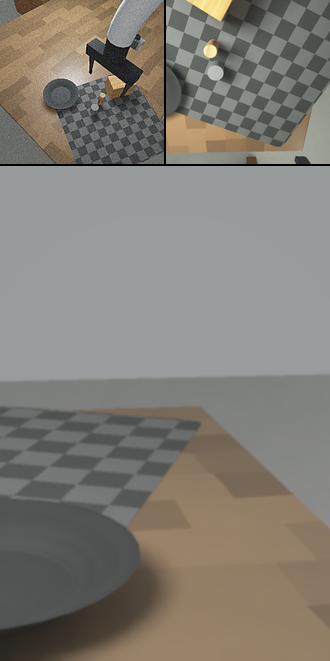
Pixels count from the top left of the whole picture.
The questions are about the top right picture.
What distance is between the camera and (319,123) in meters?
1.496

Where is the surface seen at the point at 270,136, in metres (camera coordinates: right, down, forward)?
(0.054, 0.132, 0.388)

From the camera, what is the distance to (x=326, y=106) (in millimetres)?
1434

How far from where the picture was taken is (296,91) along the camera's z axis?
34.8cm

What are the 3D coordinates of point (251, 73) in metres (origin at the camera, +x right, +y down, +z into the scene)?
(0.006, -0.018, 0.318)

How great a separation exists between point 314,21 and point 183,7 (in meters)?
0.233

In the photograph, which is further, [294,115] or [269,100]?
[294,115]

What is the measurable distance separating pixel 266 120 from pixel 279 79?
103 mm

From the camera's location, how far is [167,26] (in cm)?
26.1

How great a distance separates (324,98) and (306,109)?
114.8cm

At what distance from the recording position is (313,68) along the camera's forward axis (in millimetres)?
333

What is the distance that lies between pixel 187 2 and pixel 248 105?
23.5 cm

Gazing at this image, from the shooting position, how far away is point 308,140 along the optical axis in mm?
1566

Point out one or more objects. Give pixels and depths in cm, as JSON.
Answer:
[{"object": "cylinder", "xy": [216, 70], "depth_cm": 26.9}]

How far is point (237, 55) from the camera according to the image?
0.300 metres

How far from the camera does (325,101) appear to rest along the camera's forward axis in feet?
4.633
